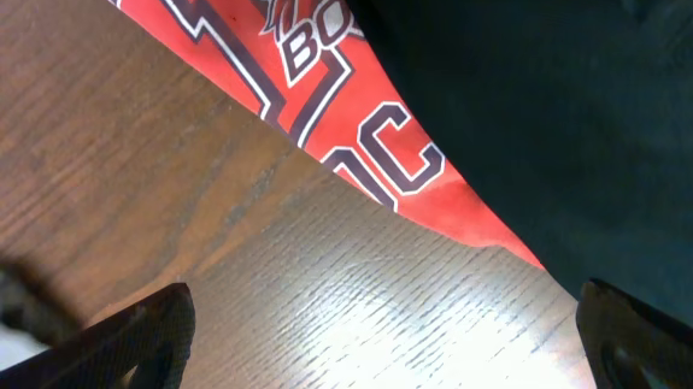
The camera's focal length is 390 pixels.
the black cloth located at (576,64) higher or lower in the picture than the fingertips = higher
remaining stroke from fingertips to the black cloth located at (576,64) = 5.2 in
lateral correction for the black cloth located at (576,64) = right
